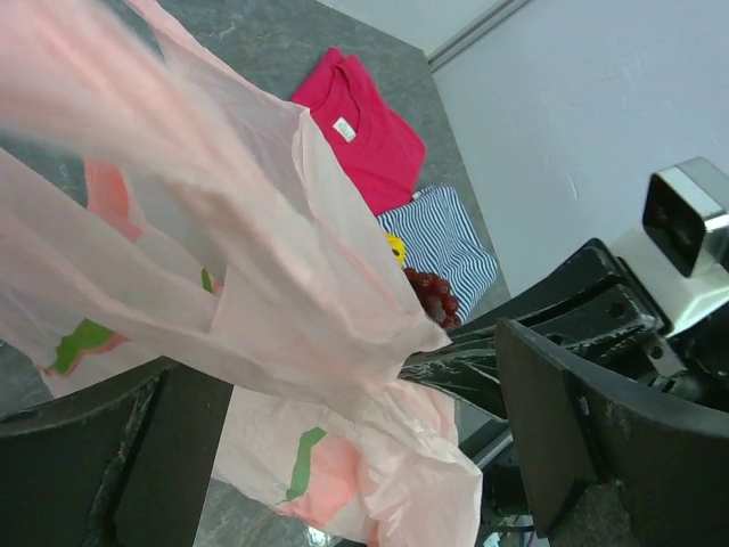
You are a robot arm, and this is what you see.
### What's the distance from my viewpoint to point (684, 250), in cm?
I'd say 20 centimetres.

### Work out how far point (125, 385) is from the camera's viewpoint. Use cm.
It's 9 centimetres away.

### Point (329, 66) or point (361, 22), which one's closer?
Point (329, 66), by the look of it.

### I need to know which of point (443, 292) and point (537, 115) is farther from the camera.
That would be point (537, 115).

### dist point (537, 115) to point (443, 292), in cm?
Approximately 54 centimetres.

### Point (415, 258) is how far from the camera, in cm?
64 centimetres.

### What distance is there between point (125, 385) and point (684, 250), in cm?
Looks like 23 centimetres.

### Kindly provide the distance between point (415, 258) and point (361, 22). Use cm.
Just about 45 centimetres.

